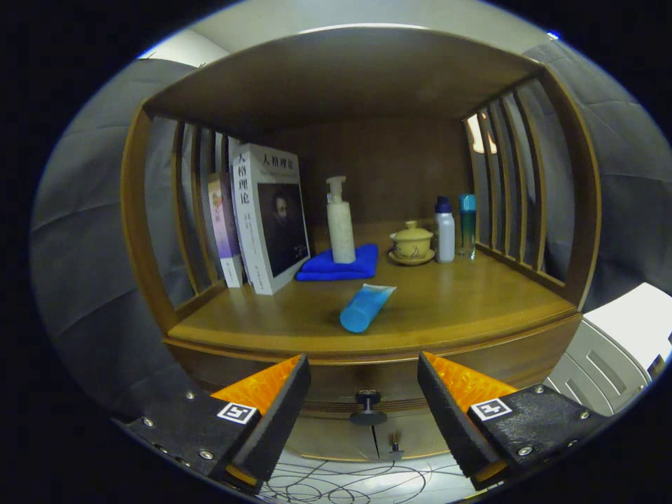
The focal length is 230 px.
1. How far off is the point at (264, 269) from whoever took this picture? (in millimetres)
Close to 339 mm.
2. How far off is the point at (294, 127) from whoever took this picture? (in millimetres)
Close to 475 mm.
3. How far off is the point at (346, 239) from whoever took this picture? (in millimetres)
Close to 419 mm.
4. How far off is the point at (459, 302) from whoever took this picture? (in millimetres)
Close to 243 mm.
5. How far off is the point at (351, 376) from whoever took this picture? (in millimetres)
Close to 182 mm.
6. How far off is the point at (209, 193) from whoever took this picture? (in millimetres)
Close to 358 mm.
